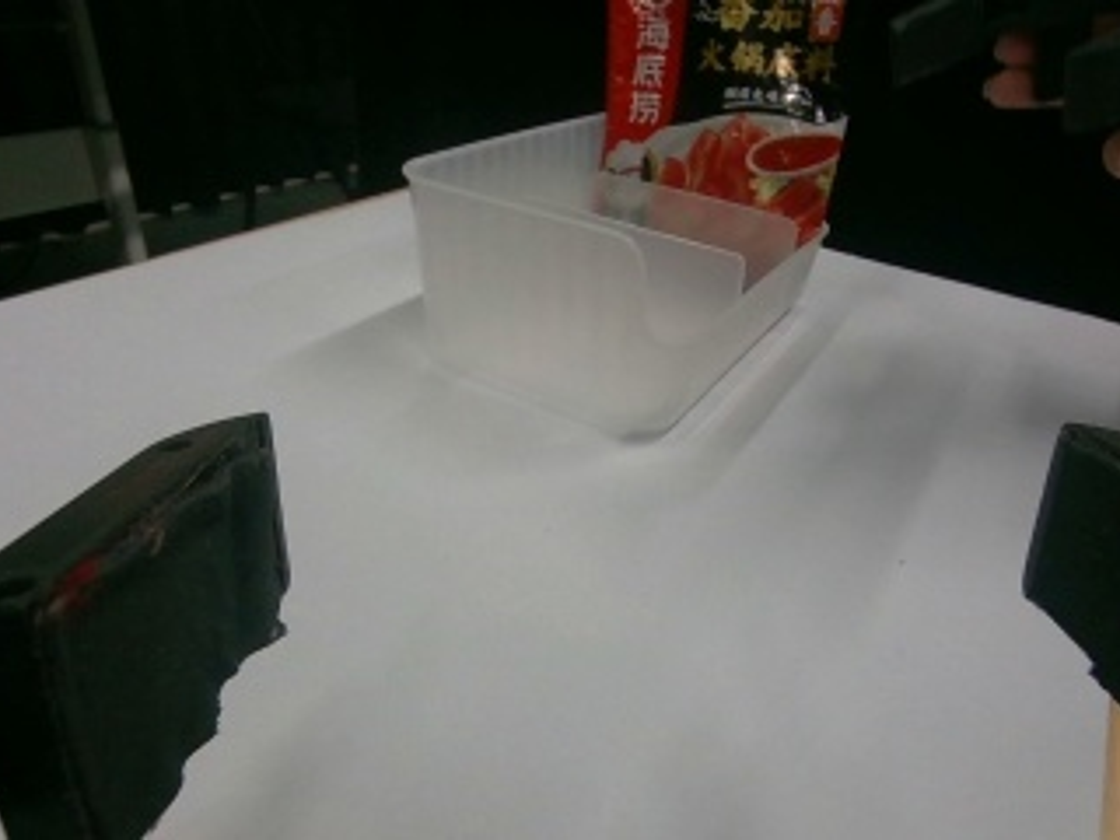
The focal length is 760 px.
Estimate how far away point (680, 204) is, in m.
0.446
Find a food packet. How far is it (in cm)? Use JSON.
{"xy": [726, 120], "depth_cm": 43.2}
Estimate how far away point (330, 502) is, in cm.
28.0
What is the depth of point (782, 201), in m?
0.432
